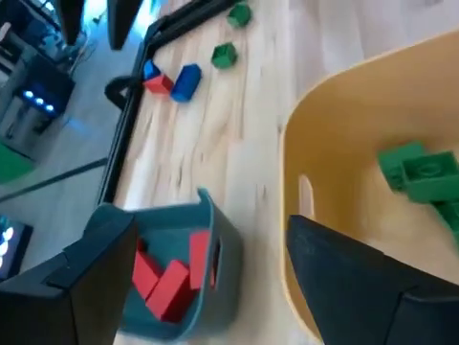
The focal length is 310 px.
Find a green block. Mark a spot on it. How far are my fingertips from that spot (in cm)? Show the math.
Where the fingertips would meet: at (215, 229), depth ≈ 11.0 cm
Green block: at (225, 52), depth ≈ 49.6 cm
Forward = object depth - fingertip depth = 49.6 - 11.0 = 38.6 cm
Right of the fingertips ≈ 5.2 cm
Down from the fingertips ≈ -21.6 cm
Straight-line distance = √(forward² + right² + down²) = √(38.6² + 5.2² + (-21.6)²) = 44.5 cm
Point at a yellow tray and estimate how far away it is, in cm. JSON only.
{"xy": [411, 96], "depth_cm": 22.5}
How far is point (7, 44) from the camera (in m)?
3.44
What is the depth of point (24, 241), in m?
2.51
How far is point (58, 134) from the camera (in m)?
3.21
